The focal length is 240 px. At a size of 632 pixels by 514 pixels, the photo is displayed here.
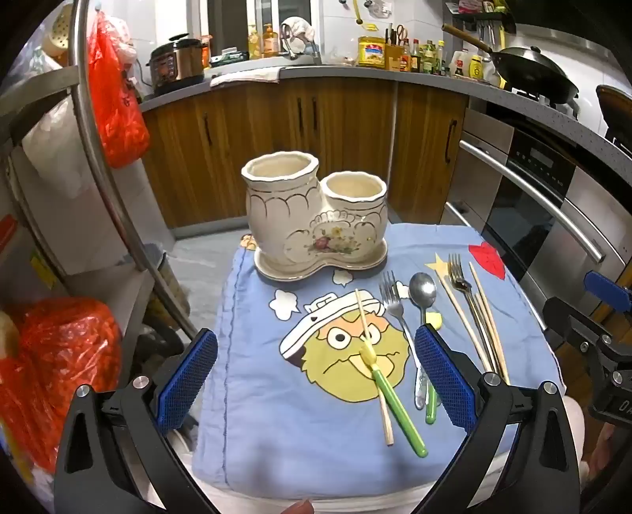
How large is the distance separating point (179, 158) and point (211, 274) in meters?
0.576

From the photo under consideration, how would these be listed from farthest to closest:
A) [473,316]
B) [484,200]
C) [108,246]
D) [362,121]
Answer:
[362,121] → [108,246] → [484,200] → [473,316]

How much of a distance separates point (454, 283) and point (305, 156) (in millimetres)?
269

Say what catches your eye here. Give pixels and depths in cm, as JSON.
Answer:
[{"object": "cream ceramic twin-cup holder", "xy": [316, 213], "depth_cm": 26.5}]

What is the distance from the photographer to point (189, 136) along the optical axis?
87.0cm

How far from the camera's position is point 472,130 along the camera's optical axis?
518 mm

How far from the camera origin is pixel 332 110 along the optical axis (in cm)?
91.4

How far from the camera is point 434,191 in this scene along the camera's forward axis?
0.803 meters

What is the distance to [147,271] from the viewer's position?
419mm

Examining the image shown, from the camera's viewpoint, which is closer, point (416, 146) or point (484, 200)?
point (484, 200)

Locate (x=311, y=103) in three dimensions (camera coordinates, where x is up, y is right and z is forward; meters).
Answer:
(0.672, -0.023, 0.880)

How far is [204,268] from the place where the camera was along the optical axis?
108.6cm

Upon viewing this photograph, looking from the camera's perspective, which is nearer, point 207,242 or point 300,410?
point 300,410

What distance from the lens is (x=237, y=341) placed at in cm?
26.1

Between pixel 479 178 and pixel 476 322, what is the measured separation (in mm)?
497

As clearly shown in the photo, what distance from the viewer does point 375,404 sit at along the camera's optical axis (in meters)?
0.207

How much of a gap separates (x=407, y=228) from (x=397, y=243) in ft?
0.173

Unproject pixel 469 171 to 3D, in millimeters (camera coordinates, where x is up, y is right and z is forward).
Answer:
(269, 457, 585)
